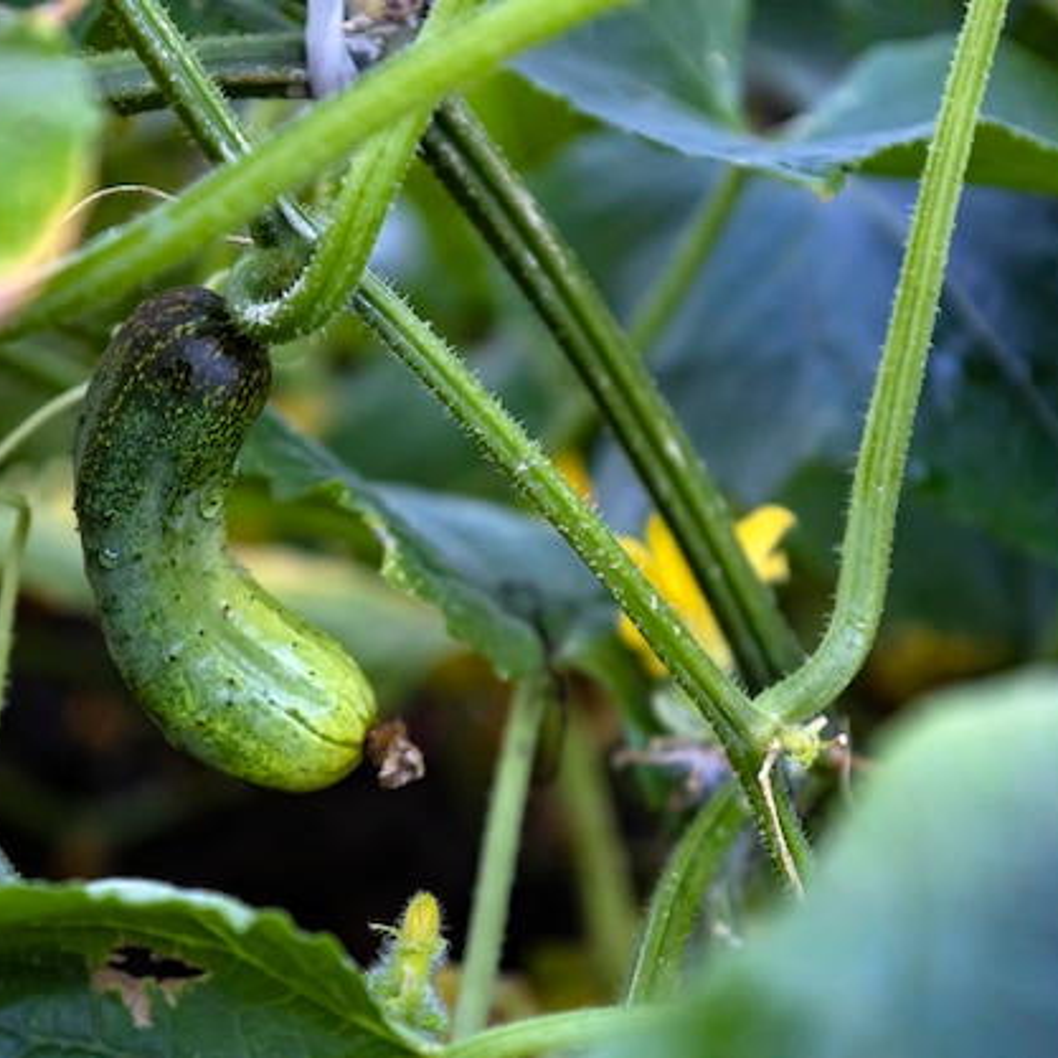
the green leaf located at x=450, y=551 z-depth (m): 0.620
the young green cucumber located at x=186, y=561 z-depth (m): 0.483
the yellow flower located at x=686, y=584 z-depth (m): 0.608
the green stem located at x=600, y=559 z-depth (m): 0.449
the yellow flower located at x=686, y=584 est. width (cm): 4.5
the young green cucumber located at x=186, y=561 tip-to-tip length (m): 0.083
